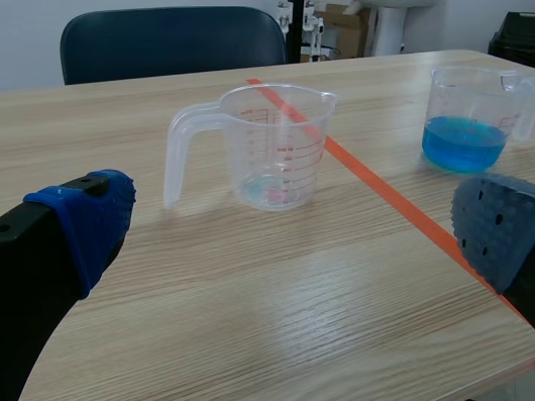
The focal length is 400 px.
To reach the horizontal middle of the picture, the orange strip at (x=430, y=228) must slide left.
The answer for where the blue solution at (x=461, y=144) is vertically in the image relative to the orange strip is up.
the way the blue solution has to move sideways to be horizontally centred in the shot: left.
